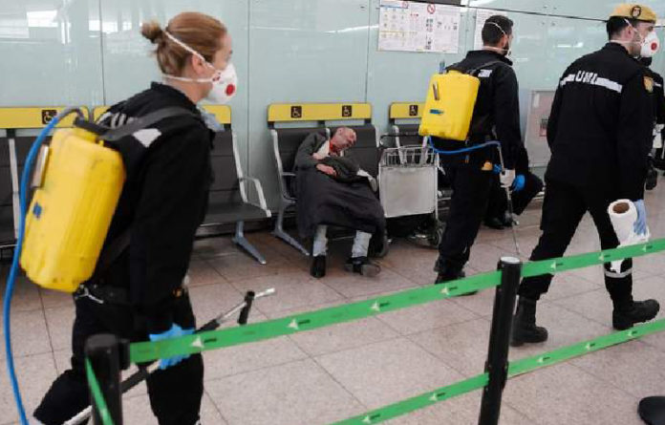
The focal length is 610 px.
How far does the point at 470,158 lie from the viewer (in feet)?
11.8

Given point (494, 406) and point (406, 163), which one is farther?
point (406, 163)

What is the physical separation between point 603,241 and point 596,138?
1.87 feet

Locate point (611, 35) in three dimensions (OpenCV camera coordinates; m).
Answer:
(1.41, -0.89, 3.08)

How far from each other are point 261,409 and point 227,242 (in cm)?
249

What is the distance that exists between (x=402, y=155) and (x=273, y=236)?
127 cm

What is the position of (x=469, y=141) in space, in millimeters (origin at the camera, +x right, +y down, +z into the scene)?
(813, -419, 3617)

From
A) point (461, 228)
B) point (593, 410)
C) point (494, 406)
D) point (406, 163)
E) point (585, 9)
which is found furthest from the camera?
point (585, 9)

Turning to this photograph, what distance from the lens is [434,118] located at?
3.66m

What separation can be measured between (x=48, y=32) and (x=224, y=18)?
4.09 feet

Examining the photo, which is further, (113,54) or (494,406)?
(113,54)

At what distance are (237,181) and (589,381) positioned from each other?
2853 millimetres

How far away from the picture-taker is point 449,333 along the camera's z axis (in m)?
3.36

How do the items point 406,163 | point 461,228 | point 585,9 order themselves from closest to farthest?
1. point 461,228
2. point 406,163
3. point 585,9

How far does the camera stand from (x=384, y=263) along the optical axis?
4559mm

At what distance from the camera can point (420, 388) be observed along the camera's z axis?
279cm

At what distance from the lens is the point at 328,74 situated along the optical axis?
5.21m

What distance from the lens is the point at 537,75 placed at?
664 centimetres

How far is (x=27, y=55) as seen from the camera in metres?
4.02

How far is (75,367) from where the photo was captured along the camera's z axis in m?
1.76

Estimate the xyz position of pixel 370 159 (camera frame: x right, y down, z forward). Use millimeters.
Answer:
(330, -467, 5328)

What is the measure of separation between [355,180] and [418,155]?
1.08m
